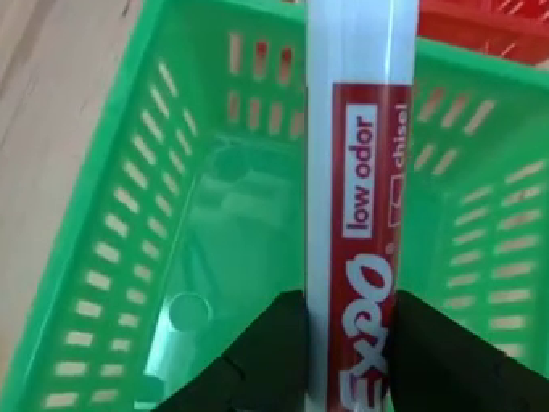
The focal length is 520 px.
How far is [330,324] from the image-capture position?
3.52 inches

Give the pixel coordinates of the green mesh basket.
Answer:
(107, 303)

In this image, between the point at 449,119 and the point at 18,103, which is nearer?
the point at 449,119

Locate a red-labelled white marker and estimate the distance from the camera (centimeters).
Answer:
(354, 238), 8.7 centimeters

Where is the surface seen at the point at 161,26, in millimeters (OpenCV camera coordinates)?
(-28, -45, 133)

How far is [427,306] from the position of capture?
0.094m

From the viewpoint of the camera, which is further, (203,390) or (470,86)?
(470,86)

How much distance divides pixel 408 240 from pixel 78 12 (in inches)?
5.67

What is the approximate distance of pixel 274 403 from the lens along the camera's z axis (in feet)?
0.200

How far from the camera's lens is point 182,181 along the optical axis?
0.550 feet

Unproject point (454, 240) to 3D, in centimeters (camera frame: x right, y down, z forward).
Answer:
(6.0, 1.2, 17.1)

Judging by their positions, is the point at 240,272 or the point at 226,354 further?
the point at 240,272

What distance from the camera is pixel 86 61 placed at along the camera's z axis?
19.0 centimetres

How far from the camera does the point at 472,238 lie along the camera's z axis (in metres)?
0.161

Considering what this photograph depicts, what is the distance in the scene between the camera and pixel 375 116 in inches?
3.28

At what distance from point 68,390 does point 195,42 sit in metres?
0.095

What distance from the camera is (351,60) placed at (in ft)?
0.269

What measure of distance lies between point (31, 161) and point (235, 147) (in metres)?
0.068

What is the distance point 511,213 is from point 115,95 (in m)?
0.108
